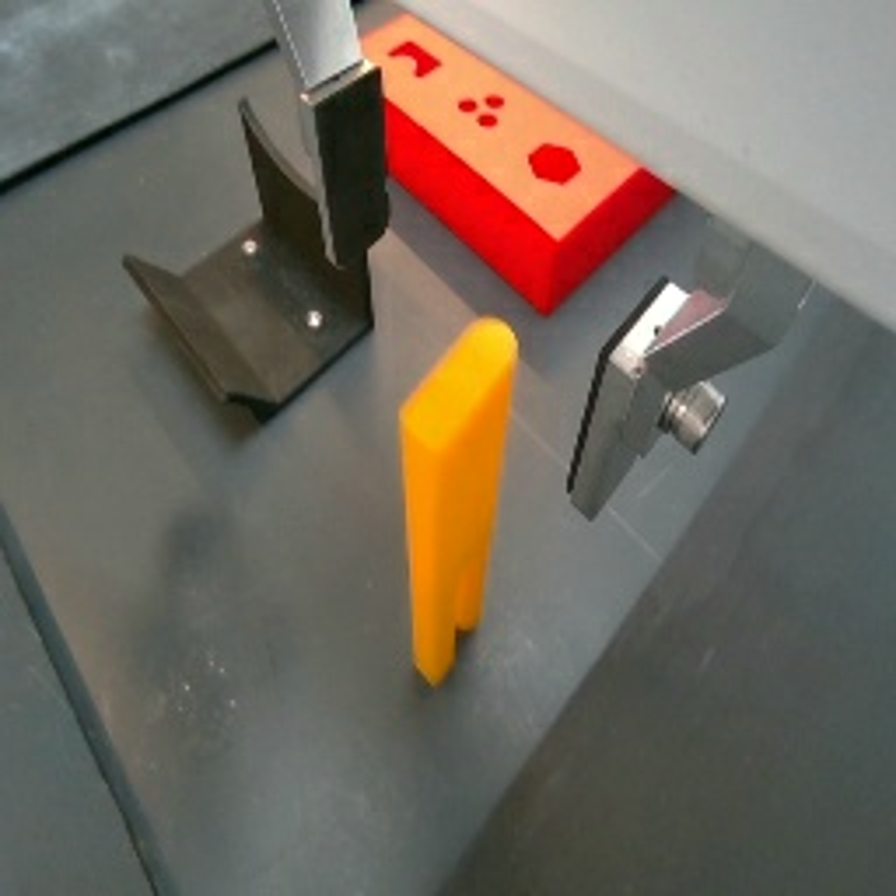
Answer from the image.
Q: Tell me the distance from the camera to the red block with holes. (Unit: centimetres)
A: 34.7 cm
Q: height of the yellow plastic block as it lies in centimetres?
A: 15.1 cm
